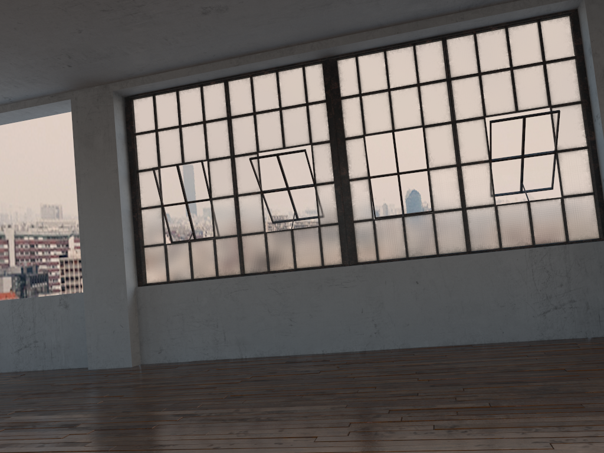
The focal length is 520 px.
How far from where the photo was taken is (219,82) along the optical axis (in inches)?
237

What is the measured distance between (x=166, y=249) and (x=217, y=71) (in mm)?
2101

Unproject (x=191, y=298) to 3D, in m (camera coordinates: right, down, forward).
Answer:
(-1.25, 0.65, 5.89)

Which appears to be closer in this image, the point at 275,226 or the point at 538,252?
the point at 538,252

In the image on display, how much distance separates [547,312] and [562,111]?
1970mm

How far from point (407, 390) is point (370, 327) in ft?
6.30

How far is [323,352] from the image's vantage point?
5.50 meters

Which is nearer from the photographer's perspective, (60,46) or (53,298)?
(60,46)

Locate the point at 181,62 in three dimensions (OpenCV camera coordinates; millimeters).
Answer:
(-1313, -1941, 5693)

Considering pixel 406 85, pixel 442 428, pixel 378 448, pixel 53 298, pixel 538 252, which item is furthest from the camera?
pixel 53 298

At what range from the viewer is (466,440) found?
7.87 feet

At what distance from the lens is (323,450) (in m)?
2.44

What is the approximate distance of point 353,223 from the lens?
18.2 ft

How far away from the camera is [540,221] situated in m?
5.13

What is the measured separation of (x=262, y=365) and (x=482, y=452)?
10.1ft

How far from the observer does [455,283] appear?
17.1 feet

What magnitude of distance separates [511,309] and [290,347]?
2.26 m

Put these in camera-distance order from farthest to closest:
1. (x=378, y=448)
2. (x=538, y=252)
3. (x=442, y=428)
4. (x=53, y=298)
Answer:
(x=53, y=298) > (x=538, y=252) > (x=442, y=428) > (x=378, y=448)

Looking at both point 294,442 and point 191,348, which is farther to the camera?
point 191,348

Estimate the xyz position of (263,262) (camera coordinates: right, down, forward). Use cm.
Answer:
(-42, 24, 579)

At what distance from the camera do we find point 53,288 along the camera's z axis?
9.92 metres

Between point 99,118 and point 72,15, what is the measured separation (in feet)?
5.50

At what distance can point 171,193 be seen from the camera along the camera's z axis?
6045mm
